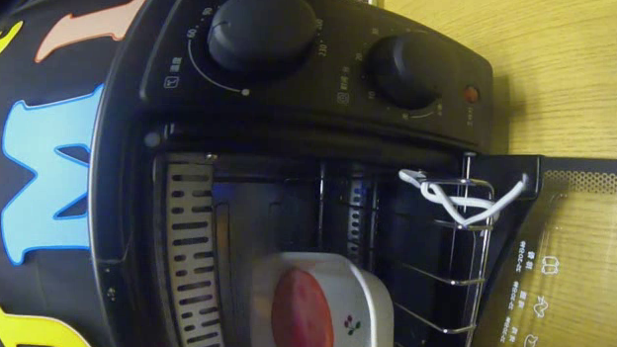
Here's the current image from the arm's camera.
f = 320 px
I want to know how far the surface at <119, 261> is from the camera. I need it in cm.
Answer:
9.5
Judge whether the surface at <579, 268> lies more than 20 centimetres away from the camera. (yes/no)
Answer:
no
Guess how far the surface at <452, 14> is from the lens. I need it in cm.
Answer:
20.8
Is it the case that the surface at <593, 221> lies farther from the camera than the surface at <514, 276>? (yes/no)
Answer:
no
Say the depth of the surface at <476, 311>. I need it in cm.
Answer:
11.8
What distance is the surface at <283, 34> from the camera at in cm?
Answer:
9.9
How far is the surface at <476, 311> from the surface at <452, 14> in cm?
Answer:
24.0
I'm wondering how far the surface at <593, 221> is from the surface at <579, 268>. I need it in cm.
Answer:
2.6
